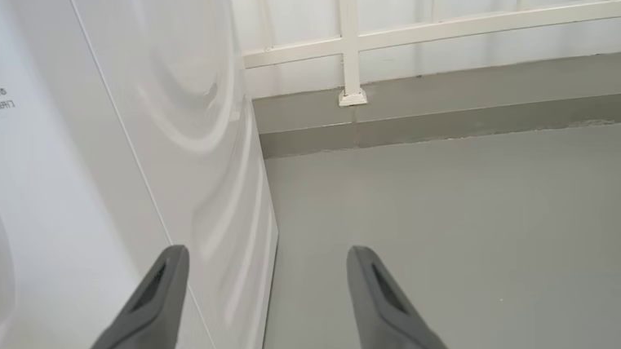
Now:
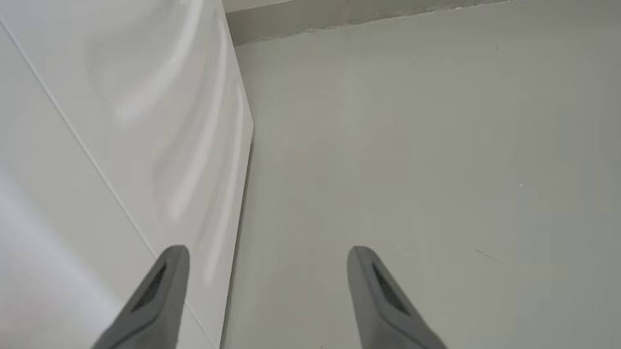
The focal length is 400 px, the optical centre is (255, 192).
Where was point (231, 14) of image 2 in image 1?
[261, 134]
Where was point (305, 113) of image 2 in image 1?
[322, 224]
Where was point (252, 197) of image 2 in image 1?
[277, 297]
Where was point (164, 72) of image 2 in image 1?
[226, 212]
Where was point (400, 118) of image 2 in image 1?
[402, 234]
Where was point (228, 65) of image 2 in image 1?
[263, 190]
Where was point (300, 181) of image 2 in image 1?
[318, 285]
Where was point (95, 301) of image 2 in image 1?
out of view
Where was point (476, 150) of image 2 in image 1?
[464, 266]
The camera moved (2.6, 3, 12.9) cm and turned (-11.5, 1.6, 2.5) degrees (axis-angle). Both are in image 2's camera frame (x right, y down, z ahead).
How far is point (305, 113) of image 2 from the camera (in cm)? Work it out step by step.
Match in image 1: (322, 224)
Lens distortion: small
Corrected for the turn = (322, 224) rotated by (11.5, -1.6, -2.5) degrees = (310, 141)
Disparity in y = 141 - 113 = 28 px
Pixels from centre = 141 - 192 = -51 px
Depth = (focal length × move down - pixels from centre × move ahead) / disparity = (400 × 3 - (-51) × 12.9) / 28 = (1200 - (-657.9)) / 28 = 1857.9 / 28 = 66.4 cm
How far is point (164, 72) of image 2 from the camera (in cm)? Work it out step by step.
Match in image 1: (226, 212)
Lens distortion: small
Corrected for the turn = (226, 212) rotated by (11.5, -1.6, -2.5) degrees = (214, 133)
Disparity in y = 133 - 72 = 61 px
Pixels from centre = 133 - 192 = -59 px
Depth = (focal length × move down - pixels from centre × move ahead) / disparity = (400 × 3 - (-59) × 12.9) / 61 = (1200 - (-761.1)) / 61 = 1961.1 / 61 = 32.1 cm
